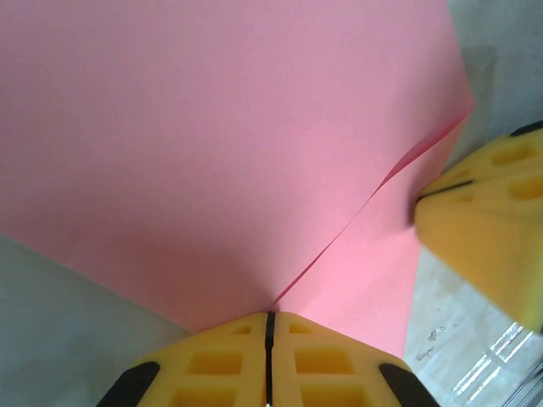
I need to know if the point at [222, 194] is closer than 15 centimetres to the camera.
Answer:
yes
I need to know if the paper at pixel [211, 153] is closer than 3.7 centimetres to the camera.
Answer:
no
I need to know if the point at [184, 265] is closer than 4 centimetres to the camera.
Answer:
no
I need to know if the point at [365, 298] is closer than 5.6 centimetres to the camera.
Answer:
no
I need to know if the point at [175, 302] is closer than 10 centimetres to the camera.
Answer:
yes
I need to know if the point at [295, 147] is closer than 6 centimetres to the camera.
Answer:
no
